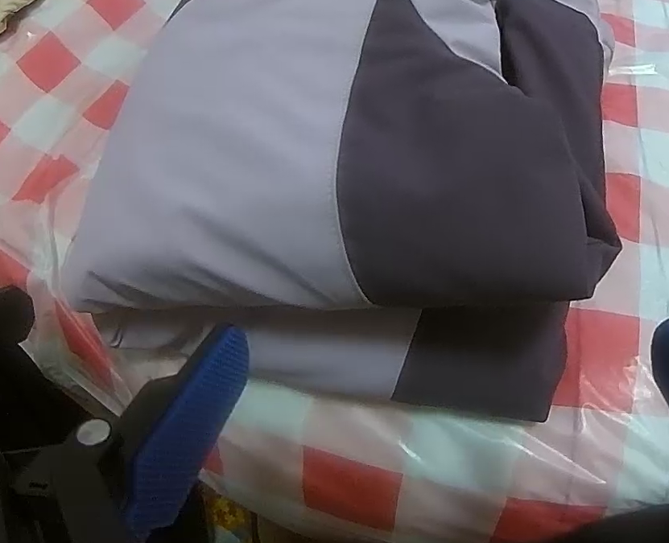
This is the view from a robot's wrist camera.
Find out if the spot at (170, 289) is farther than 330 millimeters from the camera no
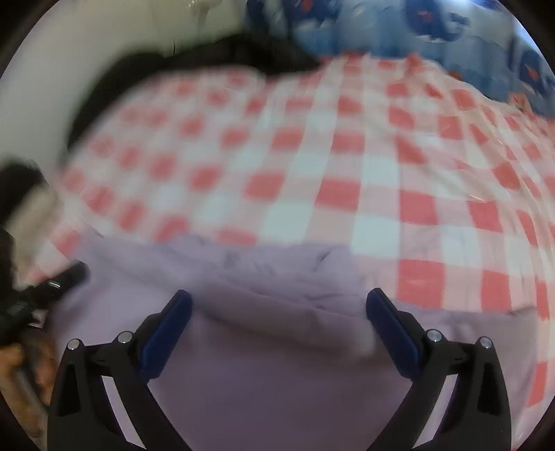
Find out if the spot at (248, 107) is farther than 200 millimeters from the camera yes
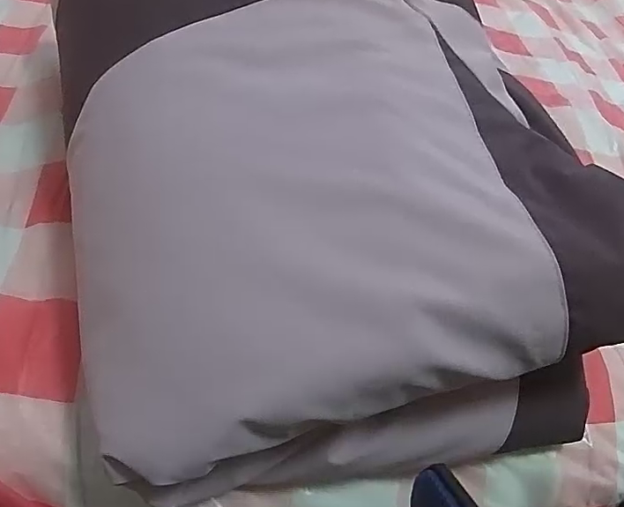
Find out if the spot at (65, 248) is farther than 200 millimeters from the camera yes
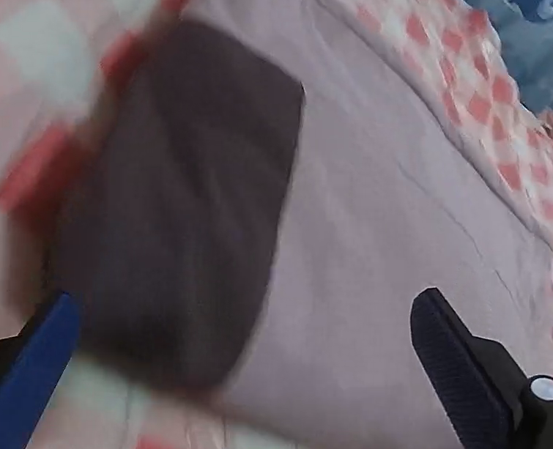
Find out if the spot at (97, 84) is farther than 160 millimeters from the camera yes
